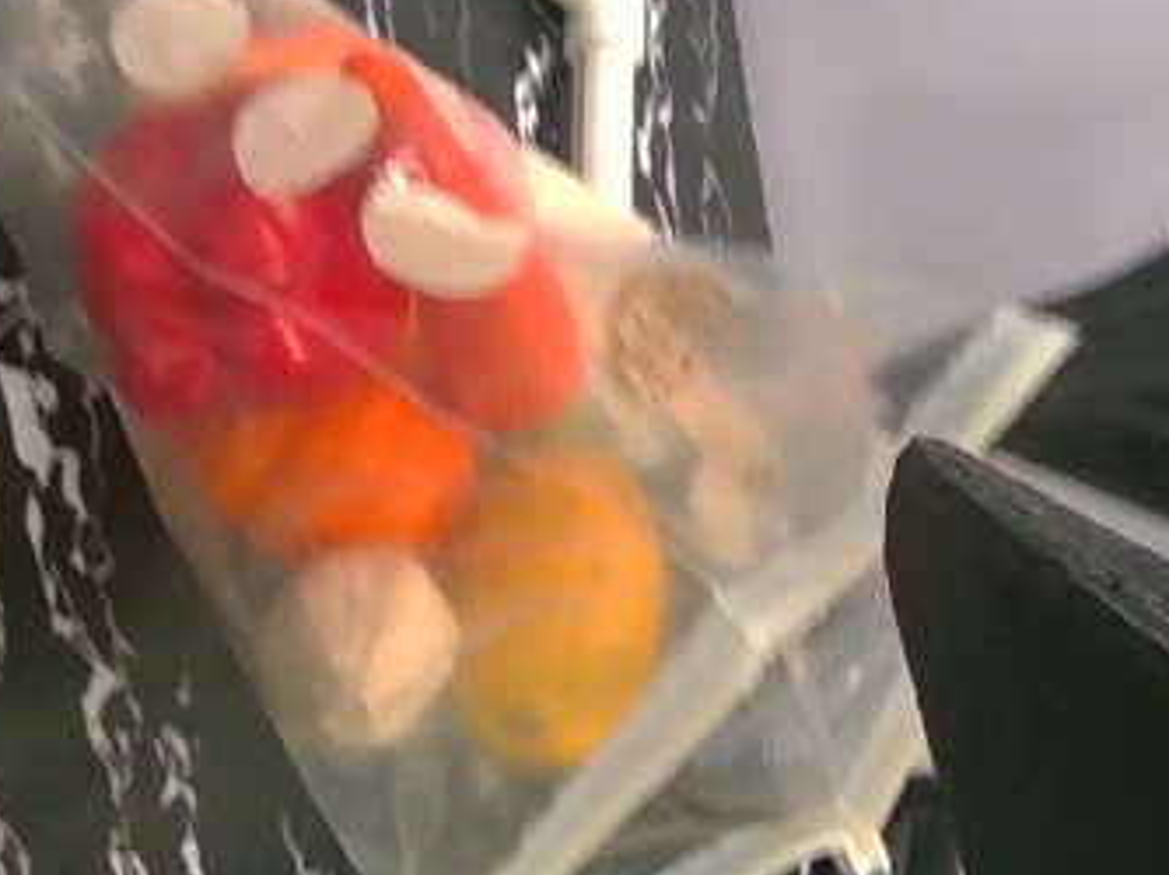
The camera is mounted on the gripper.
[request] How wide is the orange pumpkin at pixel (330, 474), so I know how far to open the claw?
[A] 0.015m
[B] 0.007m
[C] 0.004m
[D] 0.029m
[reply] D
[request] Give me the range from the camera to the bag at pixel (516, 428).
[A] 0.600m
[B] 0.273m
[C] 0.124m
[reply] B
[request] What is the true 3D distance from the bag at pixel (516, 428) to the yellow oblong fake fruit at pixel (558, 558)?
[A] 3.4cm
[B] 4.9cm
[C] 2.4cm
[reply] C
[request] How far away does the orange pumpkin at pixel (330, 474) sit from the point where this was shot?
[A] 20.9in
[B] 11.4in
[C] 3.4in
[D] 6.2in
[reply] B
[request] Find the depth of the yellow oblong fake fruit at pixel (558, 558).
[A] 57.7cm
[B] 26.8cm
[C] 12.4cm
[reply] B
